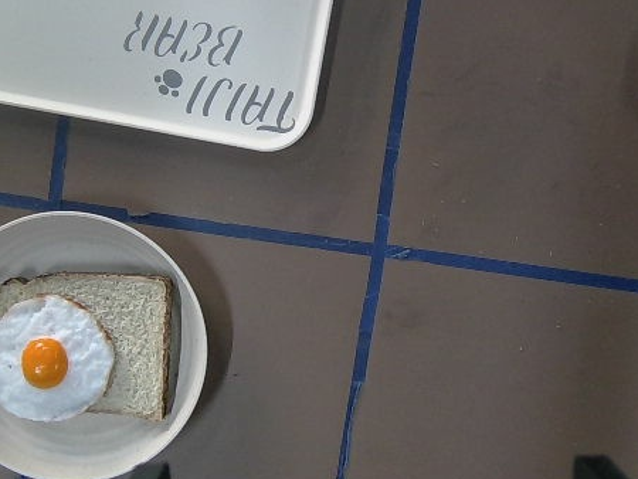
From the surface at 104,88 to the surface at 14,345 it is 19.5 centimeters.
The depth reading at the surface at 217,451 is 50.1 centimeters.
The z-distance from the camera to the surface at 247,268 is 49.1 centimeters.
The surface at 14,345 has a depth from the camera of 47.1 centimeters.
